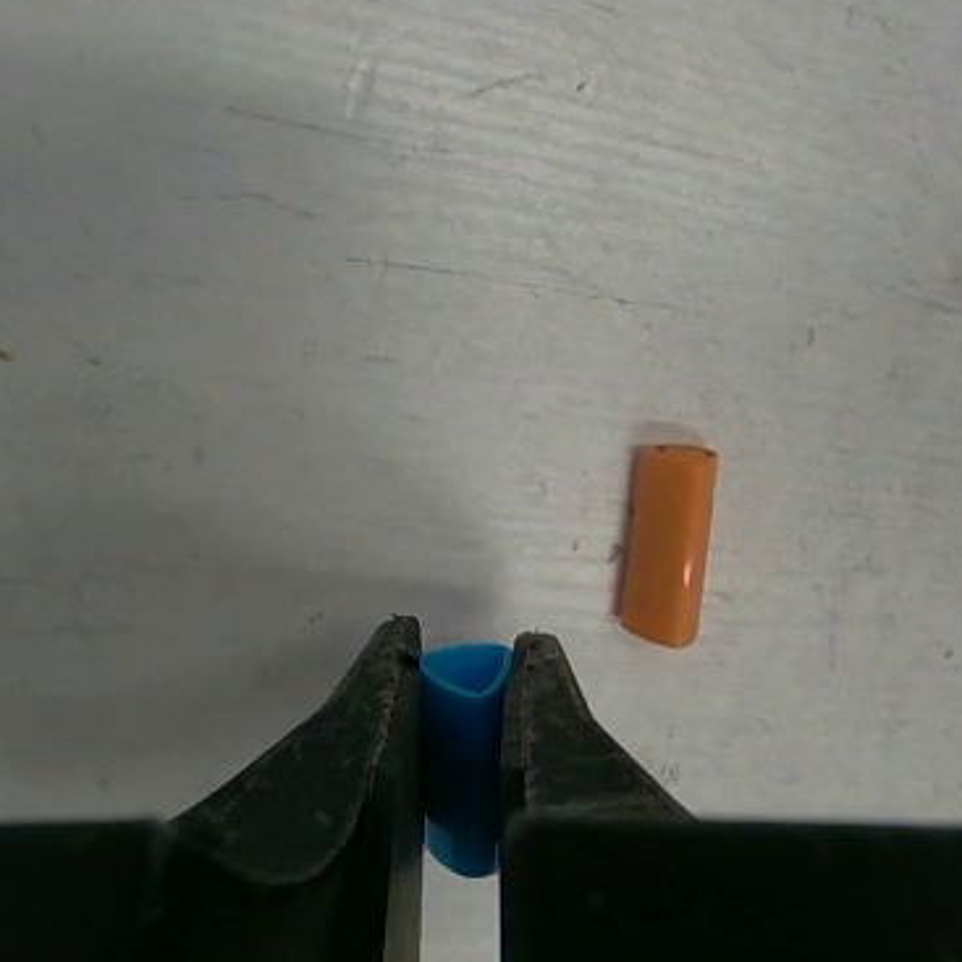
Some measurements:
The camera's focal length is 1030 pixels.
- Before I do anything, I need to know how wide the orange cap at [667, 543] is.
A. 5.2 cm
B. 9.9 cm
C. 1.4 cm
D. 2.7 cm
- C.
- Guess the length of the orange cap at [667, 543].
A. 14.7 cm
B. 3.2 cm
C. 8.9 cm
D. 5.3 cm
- B.
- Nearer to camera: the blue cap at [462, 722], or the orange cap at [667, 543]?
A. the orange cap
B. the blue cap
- B.
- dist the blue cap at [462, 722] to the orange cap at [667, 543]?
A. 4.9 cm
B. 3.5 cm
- A.
